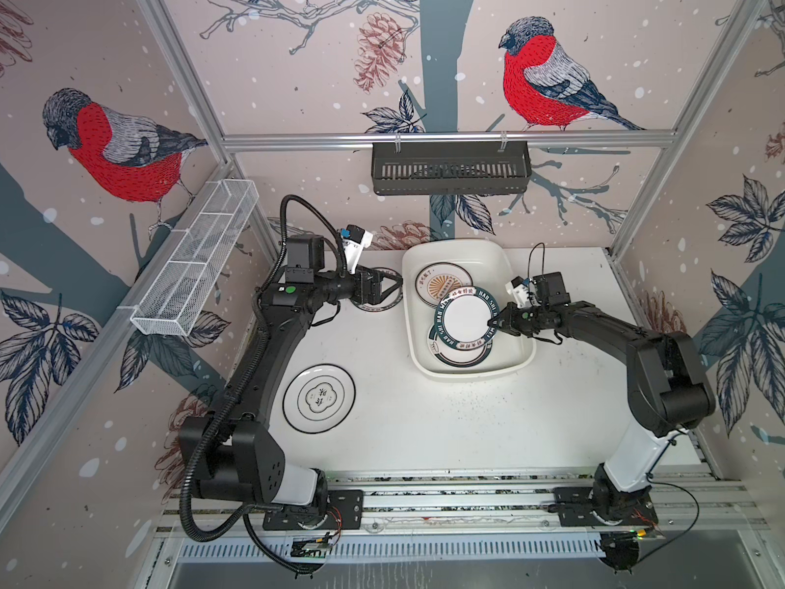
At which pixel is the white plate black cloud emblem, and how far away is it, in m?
(319, 398), 0.903 m
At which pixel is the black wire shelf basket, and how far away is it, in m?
(398, 168), 0.955 m
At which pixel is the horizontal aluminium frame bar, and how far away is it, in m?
(669, 143), 0.939 m
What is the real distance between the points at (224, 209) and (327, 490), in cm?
71.4
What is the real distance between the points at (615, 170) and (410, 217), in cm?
63.3
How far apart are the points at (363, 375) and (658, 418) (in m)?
0.671
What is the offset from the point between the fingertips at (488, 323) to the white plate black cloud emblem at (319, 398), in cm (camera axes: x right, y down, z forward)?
-43.7, 18.6, -3.9
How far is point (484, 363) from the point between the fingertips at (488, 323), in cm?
11.0
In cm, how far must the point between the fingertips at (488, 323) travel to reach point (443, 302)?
13.9
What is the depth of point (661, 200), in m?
1.030
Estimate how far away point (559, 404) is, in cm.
91.2
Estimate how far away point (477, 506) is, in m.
0.765
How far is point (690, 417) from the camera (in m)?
0.499
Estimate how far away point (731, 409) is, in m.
0.793
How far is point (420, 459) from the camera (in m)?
0.816
